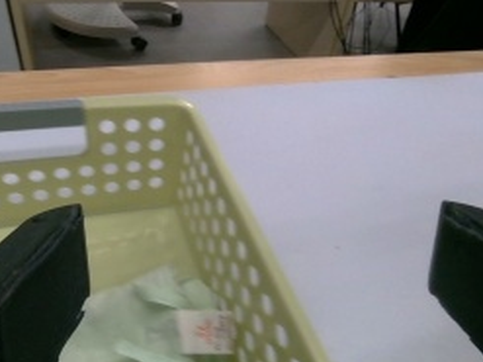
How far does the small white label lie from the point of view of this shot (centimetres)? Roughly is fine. About 21 centimeters.
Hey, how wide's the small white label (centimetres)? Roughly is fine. It measures about 3 centimeters.
